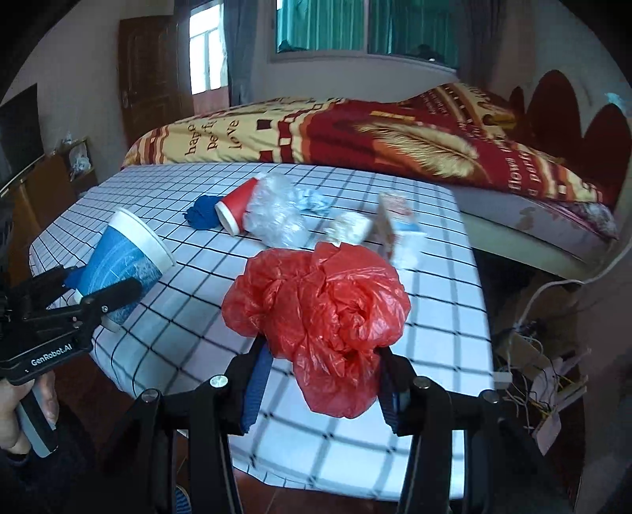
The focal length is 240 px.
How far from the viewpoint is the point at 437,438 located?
0.047 meters

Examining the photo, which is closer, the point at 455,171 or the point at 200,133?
the point at 455,171

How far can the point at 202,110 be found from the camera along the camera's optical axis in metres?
2.175

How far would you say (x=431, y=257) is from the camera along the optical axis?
0.917ft

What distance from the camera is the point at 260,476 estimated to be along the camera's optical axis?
0.404 feet

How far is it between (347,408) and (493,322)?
0.866 meters

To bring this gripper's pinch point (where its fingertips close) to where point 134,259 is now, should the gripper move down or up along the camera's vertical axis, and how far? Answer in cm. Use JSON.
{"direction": "up", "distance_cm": 4.6}

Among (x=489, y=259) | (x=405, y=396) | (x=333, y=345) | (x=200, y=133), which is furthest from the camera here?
(x=489, y=259)

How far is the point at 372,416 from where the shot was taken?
0.490 ft

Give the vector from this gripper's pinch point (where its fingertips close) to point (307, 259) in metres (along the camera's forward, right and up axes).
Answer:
(-0.017, -0.006, 0.043)

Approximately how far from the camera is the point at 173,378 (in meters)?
0.168

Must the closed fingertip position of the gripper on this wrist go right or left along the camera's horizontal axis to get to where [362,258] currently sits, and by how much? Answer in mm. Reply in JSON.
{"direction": "right", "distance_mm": 19}

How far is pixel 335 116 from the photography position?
0.553 metres

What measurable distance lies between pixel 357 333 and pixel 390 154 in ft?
1.644

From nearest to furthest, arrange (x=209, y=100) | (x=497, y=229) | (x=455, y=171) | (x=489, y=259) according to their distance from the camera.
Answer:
(x=455, y=171) → (x=497, y=229) → (x=489, y=259) → (x=209, y=100)

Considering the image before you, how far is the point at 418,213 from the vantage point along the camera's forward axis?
36.1cm

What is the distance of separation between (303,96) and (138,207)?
179.7 centimetres

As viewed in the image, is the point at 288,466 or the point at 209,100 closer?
the point at 288,466

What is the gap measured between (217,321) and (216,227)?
0.179m

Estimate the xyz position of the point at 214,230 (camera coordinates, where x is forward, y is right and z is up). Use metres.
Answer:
(0.335, -0.155, 0.063)

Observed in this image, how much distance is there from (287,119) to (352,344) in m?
0.645

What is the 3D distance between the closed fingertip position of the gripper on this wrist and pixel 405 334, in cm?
10.7

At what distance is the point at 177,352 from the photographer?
0.187 m

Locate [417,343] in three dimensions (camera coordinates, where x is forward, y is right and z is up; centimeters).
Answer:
(19.4, 8.7, -6.2)

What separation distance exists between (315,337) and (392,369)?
0.105 feet

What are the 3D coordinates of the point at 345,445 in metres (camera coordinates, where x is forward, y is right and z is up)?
(0.135, 0.019, -0.118)

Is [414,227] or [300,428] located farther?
[414,227]
